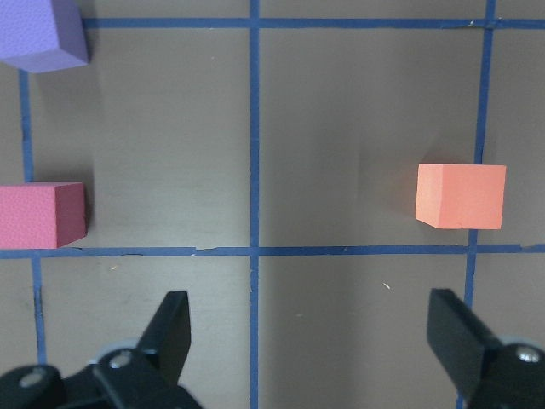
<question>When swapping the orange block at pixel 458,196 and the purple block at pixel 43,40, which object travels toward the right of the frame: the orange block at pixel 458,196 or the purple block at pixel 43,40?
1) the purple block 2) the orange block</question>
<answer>1)</answer>
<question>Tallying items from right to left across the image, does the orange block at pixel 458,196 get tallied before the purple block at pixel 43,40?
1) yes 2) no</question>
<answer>1)</answer>
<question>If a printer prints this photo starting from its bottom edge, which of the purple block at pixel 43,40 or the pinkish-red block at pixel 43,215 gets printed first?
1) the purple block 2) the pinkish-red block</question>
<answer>2)</answer>
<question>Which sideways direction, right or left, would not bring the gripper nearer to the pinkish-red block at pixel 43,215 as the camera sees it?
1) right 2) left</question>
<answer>1)</answer>
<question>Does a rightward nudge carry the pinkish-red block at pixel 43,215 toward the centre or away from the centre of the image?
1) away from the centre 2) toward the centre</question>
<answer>2)</answer>
